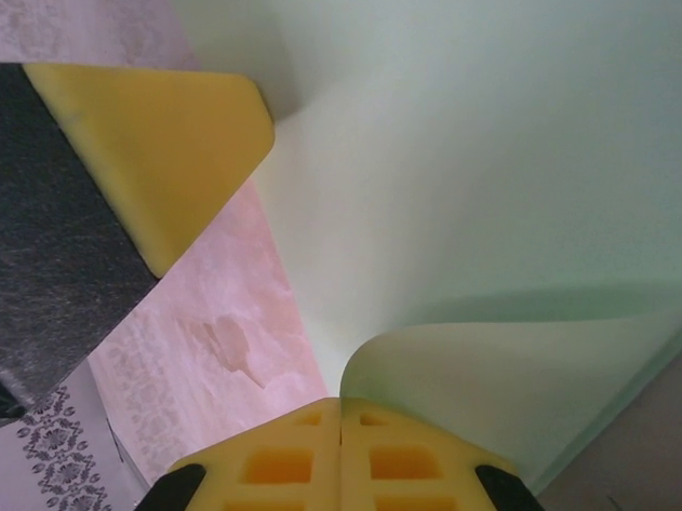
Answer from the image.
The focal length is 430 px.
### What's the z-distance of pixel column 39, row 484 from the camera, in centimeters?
56.7 cm

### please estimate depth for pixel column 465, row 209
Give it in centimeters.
7.3 cm

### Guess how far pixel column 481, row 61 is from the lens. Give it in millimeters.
64 mm

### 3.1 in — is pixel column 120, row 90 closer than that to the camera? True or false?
True

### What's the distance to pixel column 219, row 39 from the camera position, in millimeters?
112 mm

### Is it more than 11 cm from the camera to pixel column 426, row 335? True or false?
False

